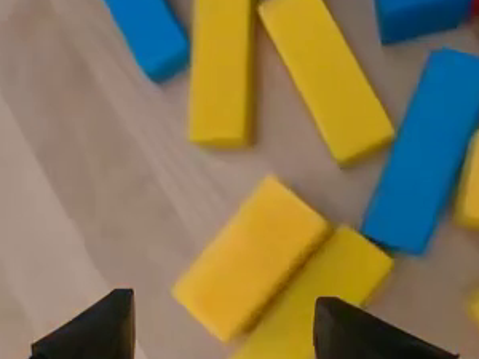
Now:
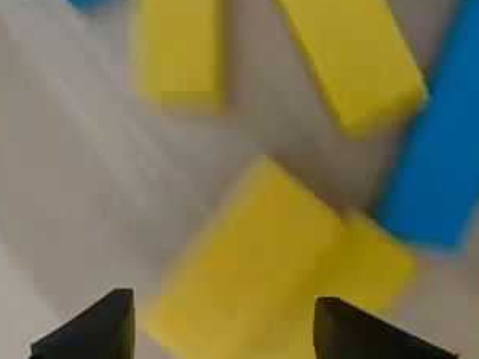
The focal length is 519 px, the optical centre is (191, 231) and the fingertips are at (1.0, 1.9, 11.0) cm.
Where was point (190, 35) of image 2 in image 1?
[227, 99]
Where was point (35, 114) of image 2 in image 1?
[119, 153]
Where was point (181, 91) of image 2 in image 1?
[219, 137]
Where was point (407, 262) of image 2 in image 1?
[385, 258]
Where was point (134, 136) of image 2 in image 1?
[185, 168]
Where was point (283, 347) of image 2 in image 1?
[286, 323]
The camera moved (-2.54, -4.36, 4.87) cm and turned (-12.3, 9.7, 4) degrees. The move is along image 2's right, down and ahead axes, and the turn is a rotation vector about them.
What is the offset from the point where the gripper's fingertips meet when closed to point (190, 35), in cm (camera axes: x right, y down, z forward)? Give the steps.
Match in image 1: (227, 99)
Lens distortion: small
With the camera's turn undone = (227, 99) rotated by (12.3, -9.7, -4) degrees = (124, -29)
Shift in x = 124 - 190 = -66 px
Pixels from centre = 124 - 191 = -67 px
Depth = (focal length · move right - pixels from centre · move ahead) / shift = (519 · (-2.54) - (-67) · 4.87) / (-66) = (-1318.26 - (-326.29)) / (-66) = -991.97 / (-66) = 15.0 cm
Right of the camera = (x - centre x) · depth / focal length = (190 - 191) · 15.0 / 519 = 0.0 cm
Down from the camera = (y - centre y) · depth / focal length = (35 - 231) · 15.0 / 519 = -5.7 cm
Offset = (right, down, depth) - fingertips = (0.0, -5.7, 15.0) - (1.0, 1.9, 11.0) = (-1.0, -7.6, 4.0) cm
If I closed now, would that point be between the fingertips? no
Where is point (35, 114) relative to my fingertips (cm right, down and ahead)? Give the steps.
Match in image 1: (119, 153)
Lens distortion: small
With the camera's turn undone = (119, 153) rotated by (12.3, -9.7, -4) degrees = (9, 36)
Shift in y = 36 - 114 = -78 px
Pixels from centre = 36 - 231 = -195 px
Depth = (focal length · move down - pixels from centre · move ahead) / shift = (519 · (-4.36) - (-195) · 4.87) / (-78) = (-2262.84 - (-949.65)) / (-78) = -1313.19 / (-78) = 16.8 cm
Right of the camera = (x - centre x) · depth / focal length = (35 - 191) · 16.8 / 519 = -5.0 cm
Down from the camera = (y - centre y) · depth / focal length = (114 - 231) · 16.8 / 519 = -3.8 cm
Offset = (right, down, depth) - fingertips = (-5.0, -3.8, 16.8) - (1.0, 1.9, 11.0) = (-6.0, -5.7, 5.8) cm
If I closed now, would that point be between the fingertips? no
